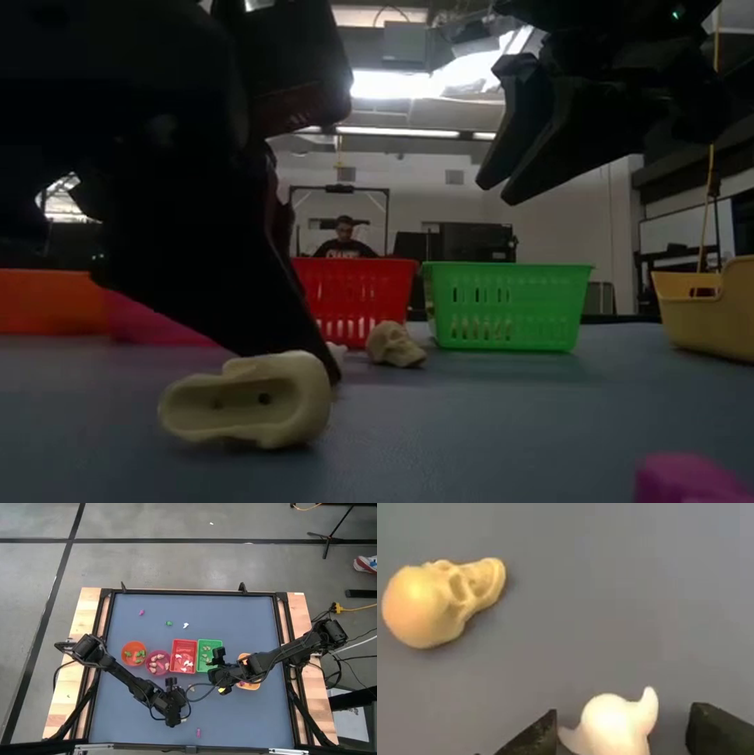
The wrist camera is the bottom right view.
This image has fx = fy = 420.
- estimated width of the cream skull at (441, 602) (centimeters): 2.2
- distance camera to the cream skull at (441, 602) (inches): 4.3
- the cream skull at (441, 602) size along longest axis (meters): 0.031
